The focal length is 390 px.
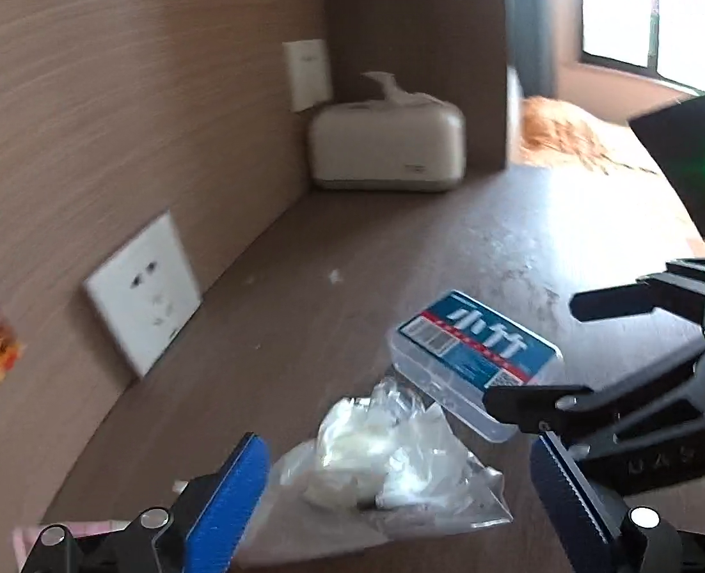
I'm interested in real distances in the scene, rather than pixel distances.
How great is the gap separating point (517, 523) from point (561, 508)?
0.275 feet

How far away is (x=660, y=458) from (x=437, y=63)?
0.475 m

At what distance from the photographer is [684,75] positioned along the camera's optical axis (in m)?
1.554

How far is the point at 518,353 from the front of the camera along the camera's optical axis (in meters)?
0.179

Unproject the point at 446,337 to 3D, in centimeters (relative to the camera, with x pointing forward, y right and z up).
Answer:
(19.7, 4.8, -2.6)

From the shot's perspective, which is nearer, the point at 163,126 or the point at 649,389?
the point at 649,389

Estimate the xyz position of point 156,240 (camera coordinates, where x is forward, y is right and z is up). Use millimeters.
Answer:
(256, -140, 37)

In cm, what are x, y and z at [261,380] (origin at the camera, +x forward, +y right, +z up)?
(23.4, -5.7, -5.6)

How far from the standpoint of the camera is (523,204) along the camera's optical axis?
15.18 inches

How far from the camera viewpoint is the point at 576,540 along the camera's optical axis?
6.4 cm

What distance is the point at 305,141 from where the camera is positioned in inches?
17.43

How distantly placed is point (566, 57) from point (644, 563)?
264.5 centimetres

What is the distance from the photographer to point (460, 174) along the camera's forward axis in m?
0.421

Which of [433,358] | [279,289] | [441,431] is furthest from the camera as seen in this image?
[279,289]

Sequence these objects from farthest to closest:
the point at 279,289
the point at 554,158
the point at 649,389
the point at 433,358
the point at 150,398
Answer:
1. the point at 554,158
2. the point at 279,289
3. the point at 150,398
4. the point at 433,358
5. the point at 649,389

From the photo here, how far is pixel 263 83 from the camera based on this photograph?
352mm

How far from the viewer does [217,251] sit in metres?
0.332

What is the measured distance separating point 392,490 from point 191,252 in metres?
0.254

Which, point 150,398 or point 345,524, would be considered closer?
point 345,524

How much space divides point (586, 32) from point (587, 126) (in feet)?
3.352

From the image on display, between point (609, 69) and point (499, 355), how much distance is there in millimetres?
2560

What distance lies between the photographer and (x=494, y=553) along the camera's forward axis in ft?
0.425
